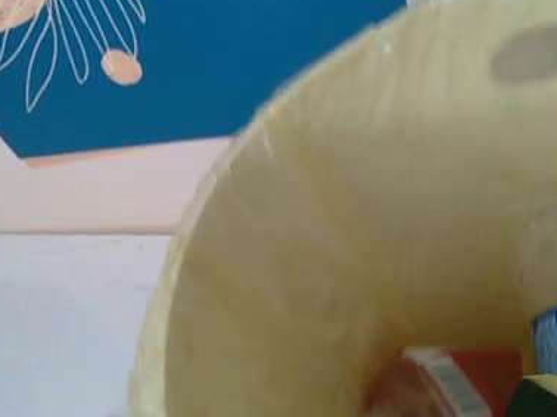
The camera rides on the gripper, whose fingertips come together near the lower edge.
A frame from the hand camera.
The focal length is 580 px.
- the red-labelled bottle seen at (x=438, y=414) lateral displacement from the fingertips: right: 4.0 in
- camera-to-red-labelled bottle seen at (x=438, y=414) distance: 10.6 in
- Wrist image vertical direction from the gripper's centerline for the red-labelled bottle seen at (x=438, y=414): down
